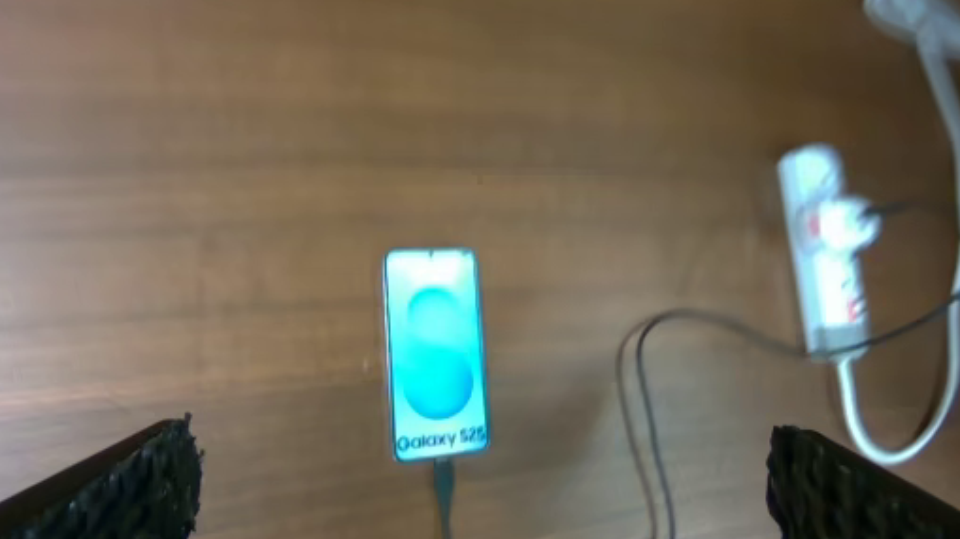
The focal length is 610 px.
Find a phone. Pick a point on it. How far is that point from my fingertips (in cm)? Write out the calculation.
Where the fingertips would meet: pixel (489, 456), depth ≈ 9.5 cm
Phone: pixel (432, 296), depth ≈ 44.6 cm
Ahead = object depth - fingertip depth = 44.6 - 9.5 = 35.1 cm
Right of the fingertips ≈ -4.5 cm
Down from the fingertips ≈ 0.7 cm
Total distance = √(ahead² + right² + down²) = √(35.1² + (-4.5)² + 0.7²) = 35.4 cm
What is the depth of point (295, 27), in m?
0.453
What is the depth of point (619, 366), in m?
0.502
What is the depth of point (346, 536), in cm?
39.7
